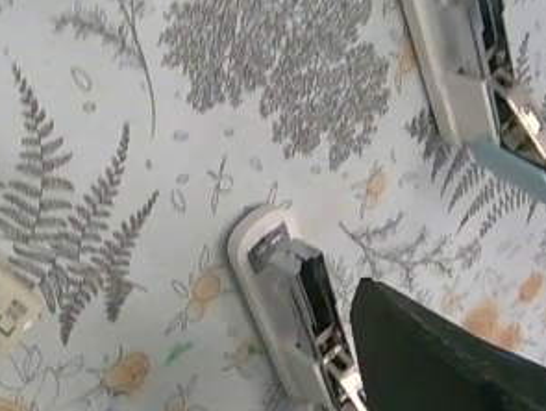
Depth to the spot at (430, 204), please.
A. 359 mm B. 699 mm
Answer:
A
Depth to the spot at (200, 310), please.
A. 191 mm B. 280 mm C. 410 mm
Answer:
B
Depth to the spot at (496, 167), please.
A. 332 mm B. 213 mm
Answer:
A
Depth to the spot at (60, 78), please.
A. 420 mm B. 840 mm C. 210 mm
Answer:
C
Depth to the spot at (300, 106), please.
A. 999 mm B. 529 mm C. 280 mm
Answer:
C
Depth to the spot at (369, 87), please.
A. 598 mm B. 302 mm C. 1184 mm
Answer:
B
